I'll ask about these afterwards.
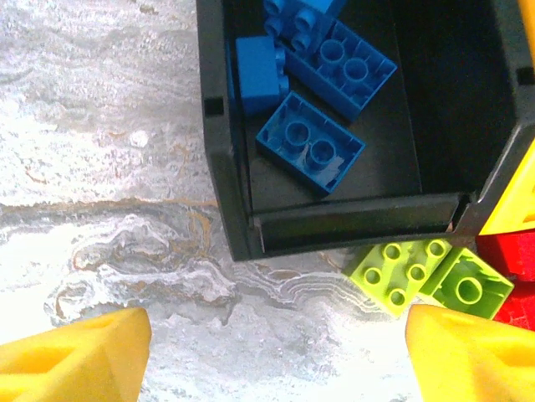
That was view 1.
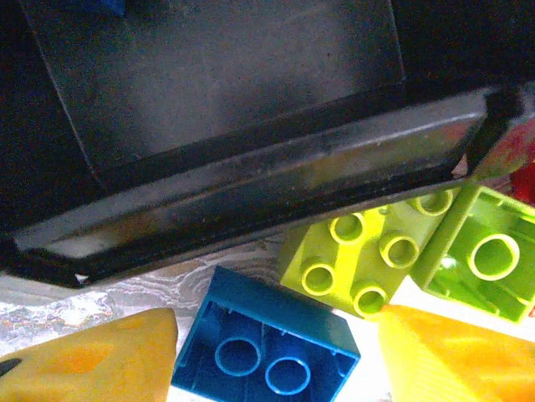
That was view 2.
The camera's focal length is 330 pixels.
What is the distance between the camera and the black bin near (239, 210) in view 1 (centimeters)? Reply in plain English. The black bin near (239, 210) in view 1 is at a depth of 13.1 cm.
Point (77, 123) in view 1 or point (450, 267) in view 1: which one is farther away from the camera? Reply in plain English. Comparing how far point (77, 123) in view 1 and point (450, 267) in view 1 are from the camera, the farther is point (77, 123) in view 1.
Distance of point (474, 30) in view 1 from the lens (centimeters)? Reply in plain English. Looking through the camera, point (474, 30) in view 1 is about 13.2 cm away.
